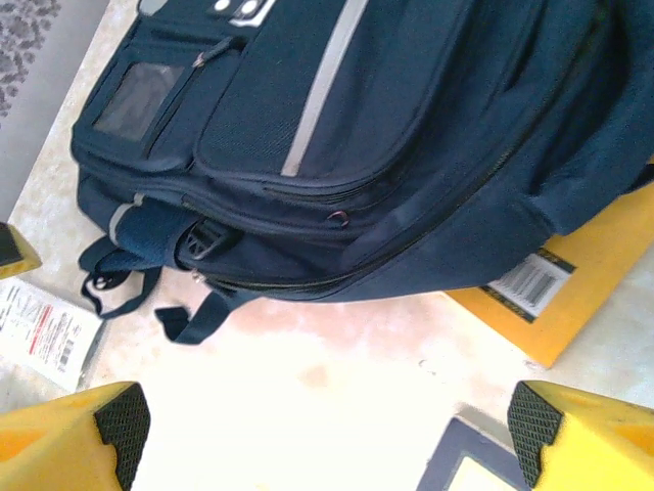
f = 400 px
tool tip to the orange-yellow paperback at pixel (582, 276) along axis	4.5 in
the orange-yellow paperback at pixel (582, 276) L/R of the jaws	Right
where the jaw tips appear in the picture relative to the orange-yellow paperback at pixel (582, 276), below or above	Below
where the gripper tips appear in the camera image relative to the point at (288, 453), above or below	Above
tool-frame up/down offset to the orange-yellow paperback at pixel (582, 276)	1.2 in down
